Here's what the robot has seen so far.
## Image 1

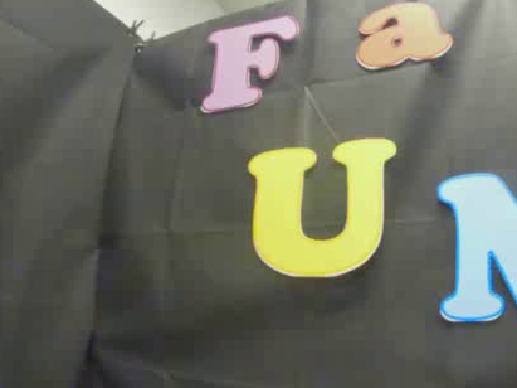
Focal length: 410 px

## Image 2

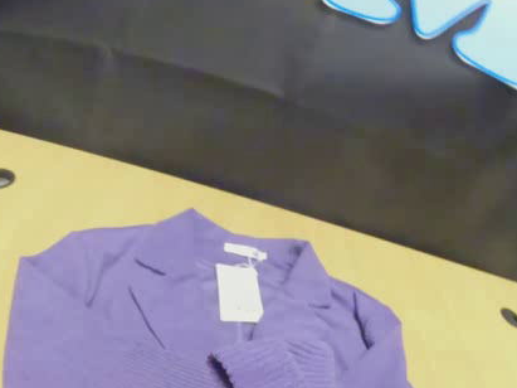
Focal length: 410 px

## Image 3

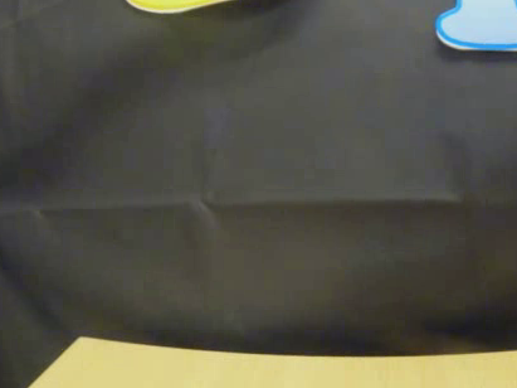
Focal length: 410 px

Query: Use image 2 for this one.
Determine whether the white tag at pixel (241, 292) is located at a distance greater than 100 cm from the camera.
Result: Nope
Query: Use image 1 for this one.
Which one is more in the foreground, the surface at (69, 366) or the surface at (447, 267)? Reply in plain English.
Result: Between the surface at (447, 267) and the surface at (69, 366), the nearer to the camera turns out to be the surface at (447, 267).
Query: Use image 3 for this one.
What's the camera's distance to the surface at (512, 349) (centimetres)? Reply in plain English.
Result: The scene depth at the surface at (512, 349) is 40.3 cm.
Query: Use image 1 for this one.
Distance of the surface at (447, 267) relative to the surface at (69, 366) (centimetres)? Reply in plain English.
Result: In the real scene, the surface at (69, 366) and the surface at (447, 267) are separated by 105.1 cm, point to point.
